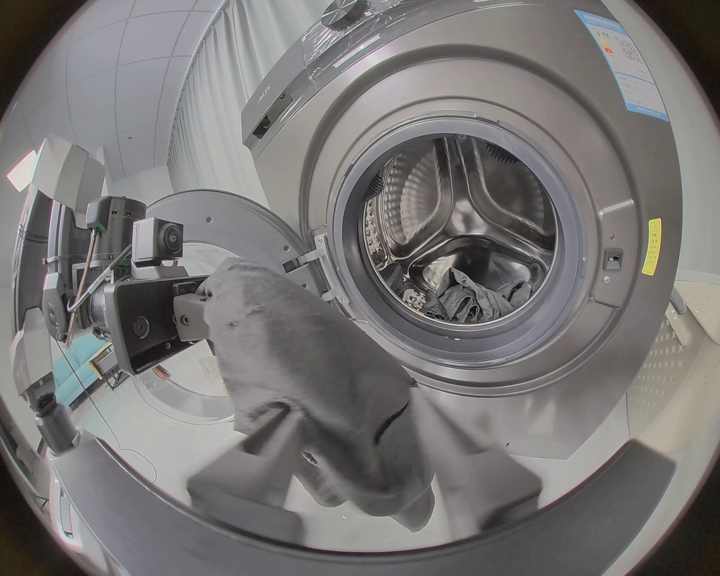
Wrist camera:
For the log: distance between the steel drum near (465, 203) and the surface at (209, 238), in m?
Answer:
0.511
The surface at (407, 213) and the surface at (468, 282): which is further from the camera?
Answer:
surface at (407, 213)
Say whether the steel drum near (465, 203) is located less than 0.29 metres from the camera that shot this.
Answer:
No.
